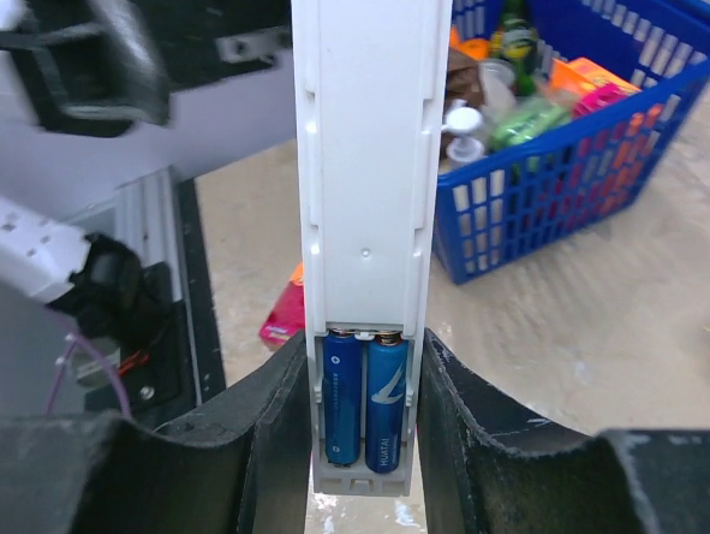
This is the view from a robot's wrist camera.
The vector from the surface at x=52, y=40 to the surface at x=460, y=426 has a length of 6.7 inches.
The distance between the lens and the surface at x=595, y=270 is 19.5 inches.
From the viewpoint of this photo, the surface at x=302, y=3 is 3.5 inches away.
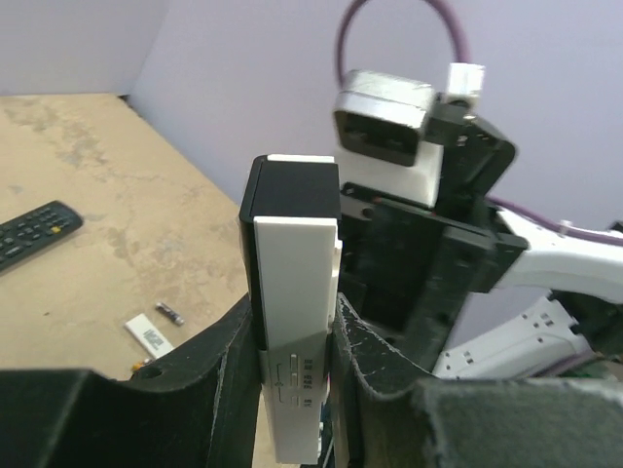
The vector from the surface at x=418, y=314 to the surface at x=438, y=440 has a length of 6.5 inches.
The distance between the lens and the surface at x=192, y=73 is 30.8 inches.
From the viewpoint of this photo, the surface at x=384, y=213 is 7.7 inches away.
